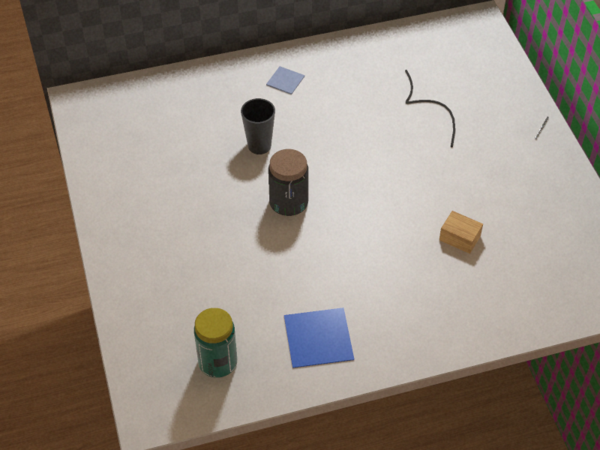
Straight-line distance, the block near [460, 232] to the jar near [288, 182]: 0.3 meters.
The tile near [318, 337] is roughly 0.1 meters across.
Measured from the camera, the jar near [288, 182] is 2.0 meters away.
